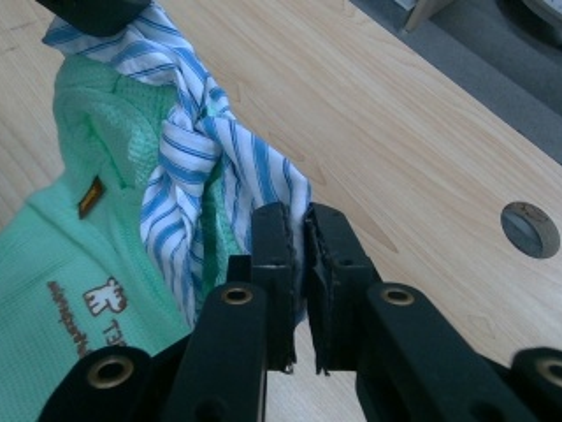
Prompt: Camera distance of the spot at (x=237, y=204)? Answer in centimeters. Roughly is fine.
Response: 10

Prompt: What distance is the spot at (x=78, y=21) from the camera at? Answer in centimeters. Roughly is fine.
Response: 12

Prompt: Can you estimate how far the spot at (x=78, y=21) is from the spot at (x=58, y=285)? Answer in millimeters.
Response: 161

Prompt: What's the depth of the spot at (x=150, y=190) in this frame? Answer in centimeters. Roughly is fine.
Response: 11

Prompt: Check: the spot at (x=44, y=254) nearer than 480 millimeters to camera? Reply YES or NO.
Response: YES

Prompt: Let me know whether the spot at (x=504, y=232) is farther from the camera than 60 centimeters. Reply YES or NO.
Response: NO

